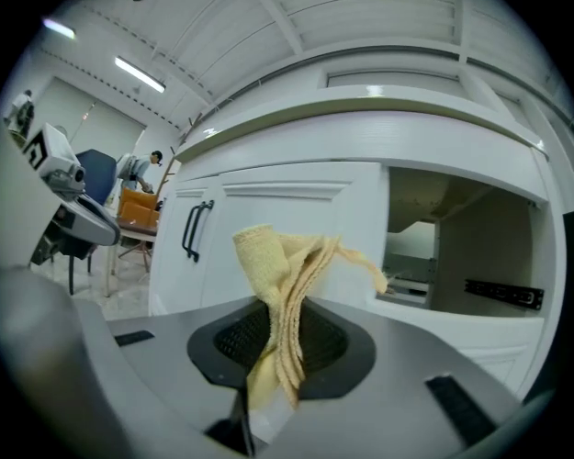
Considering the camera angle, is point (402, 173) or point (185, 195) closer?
point (402, 173)

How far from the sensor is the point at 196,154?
1.198 ft

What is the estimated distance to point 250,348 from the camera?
0.07m

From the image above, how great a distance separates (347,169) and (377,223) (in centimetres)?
6.9

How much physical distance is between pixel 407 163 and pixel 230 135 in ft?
1.10

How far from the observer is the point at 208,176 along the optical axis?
294mm

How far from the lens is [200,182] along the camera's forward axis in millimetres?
303

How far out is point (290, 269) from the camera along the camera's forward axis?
3.53 inches

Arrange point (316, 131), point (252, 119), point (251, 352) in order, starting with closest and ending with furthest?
point (251, 352), point (316, 131), point (252, 119)

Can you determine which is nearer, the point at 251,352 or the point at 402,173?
the point at 251,352

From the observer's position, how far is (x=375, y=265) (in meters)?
0.12

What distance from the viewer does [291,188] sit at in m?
0.17

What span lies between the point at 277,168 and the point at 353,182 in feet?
0.35

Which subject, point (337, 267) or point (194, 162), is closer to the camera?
point (337, 267)

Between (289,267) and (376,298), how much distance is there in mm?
102

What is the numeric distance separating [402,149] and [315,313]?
184 millimetres

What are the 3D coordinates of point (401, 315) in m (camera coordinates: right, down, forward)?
(0.103, 0.078, 0.092)

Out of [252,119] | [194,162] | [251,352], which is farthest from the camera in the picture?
[194,162]

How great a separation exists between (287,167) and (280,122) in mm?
110

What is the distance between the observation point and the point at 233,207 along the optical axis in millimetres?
221

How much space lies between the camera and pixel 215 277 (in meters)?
0.21

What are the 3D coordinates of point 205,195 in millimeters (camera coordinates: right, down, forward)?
(-181, -74, 276)

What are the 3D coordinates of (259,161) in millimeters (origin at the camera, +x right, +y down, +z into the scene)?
(-46, -113, 212)
